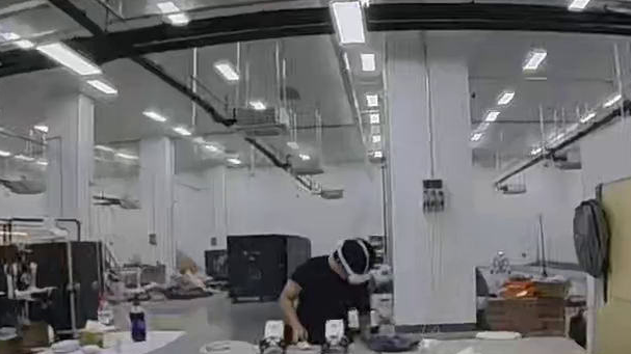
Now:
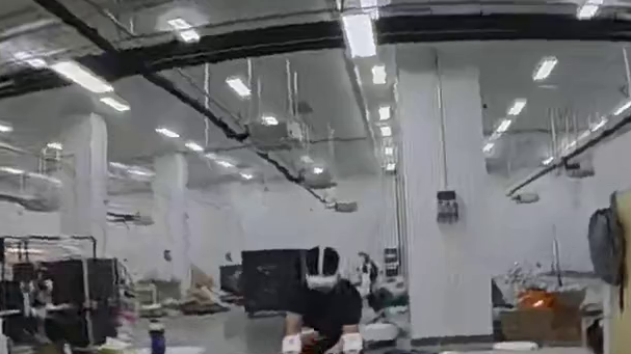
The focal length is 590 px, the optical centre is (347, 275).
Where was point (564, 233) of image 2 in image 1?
[550, 223]
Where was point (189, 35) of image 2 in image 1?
[178, 19]
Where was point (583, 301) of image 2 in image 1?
[567, 292]
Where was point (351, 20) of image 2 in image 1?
[341, 6]
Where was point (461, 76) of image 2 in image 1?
[450, 65]
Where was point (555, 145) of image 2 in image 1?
[543, 137]
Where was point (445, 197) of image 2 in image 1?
[431, 186]
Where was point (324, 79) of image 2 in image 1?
[313, 65]
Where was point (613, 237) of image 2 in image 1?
[598, 229]
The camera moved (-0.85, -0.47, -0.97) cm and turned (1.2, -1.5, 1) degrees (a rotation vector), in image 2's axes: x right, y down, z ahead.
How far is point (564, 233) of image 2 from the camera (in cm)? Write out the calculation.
Same point in image 1: (550, 223)
Lens distortion: too large to triangulate
Depth ≈ 807.8 cm
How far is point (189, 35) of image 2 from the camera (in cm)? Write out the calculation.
Same point in image 1: (178, 19)
Lens distortion: too large to triangulate
Depth ≈ 675.4 cm
